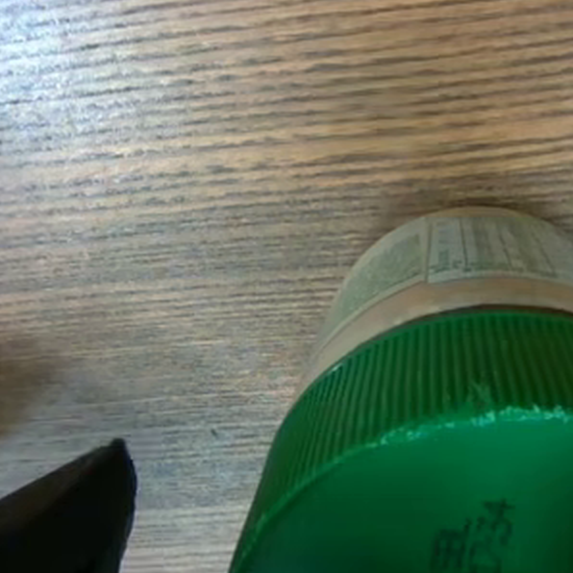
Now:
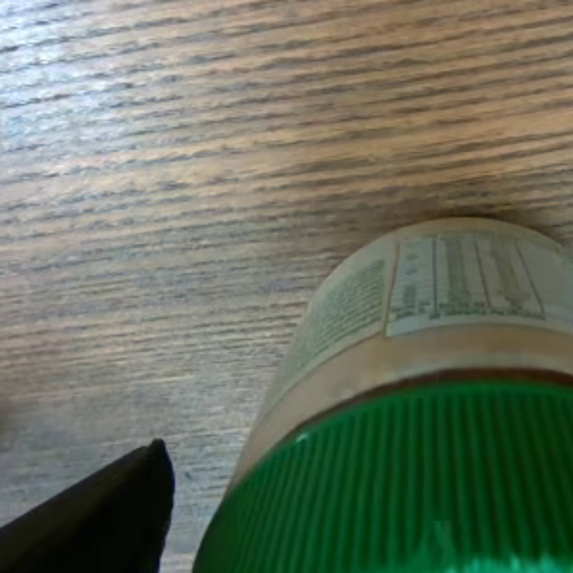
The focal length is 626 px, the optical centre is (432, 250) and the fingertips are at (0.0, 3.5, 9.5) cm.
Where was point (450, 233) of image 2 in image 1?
[474, 216]
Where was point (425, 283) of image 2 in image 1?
[457, 249]
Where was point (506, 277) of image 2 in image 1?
[523, 247]
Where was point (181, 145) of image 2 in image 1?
[230, 134]
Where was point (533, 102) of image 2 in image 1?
[533, 111]
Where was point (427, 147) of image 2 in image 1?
[442, 145]
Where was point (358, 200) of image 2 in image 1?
[381, 189]
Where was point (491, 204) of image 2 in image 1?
[495, 197]
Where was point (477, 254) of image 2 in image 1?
[498, 230]
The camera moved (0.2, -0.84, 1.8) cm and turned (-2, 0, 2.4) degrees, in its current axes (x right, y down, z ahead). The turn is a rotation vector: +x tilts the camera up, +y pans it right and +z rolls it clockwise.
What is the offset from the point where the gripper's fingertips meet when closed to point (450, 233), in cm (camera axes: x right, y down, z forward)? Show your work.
Match in image 1: (474, 216)
Lens distortion: small
Without the rotation = (474, 216) rotated by (2, 0, -2.4) degrees = (472, 192)
Parallax in y = 192 − 233 = -41 px
Pixels from centre = 192 − 250 = -58 px
Depth = (focal length × move down − pixels from centre × move ahead) ÷ parallax = (626 × (-0.84) − (-58) × 1.8) ÷ (-41) = (-525.84 − (-104.4)) ÷ (-41) = -421.44 ÷ (-41) = 10.3 cm
Right of the camera = (x − centre x) × depth ÷ focal length = (450 − 432) × 10.3 ÷ 626 = 0.3 cm
Down from the camera = (y − centre y) × depth ÷ focal length = (233 − 250) × 10.3 ÷ 626 = -0.3 cm
Offset = (right, down, depth) − fingertips = (0.3, -0.3, 10.3) − (0.0, 3.5, 9.5) = (0.3, -3.8, 0.8) cm
Between the fingers? no
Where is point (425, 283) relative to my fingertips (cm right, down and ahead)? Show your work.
Match in image 1: (457, 249)
Lens distortion: small
Without the rotation = (457, 249) rotated by (2, 0, -2.4) degrees = (456, 226)
Parallax in y = 226 − 283 = -57 px
Pixels from centre = 226 − 250 = -24 px
Depth = (focal length × move down − pixels from centre × move ahead) ÷ parallax = (626 × (-0.84) − (-24) × 1.8) ÷ (-57) = (-525.84 − (-43.2)) ÷ (-57) = -482.64 ÷ (-57) = 8.5 cm
Right of the camera = (x − centre x) × depth ÷ focal length = (425 − 432) × 8.5 ÷ 626 = -0.1 cm
Down from the camera = (y − centre y) × depth ÷ focal length = (283 − 250) × 8.5 ÷ 626 = 0.4 cm
Offset = (right, down, depth) − fingertips = (-0.1, 0.4, 8.5) − (0.0, 3.5, 9.5) = (-0.1, -3.1, -1.0) cm
Between the fingers? no
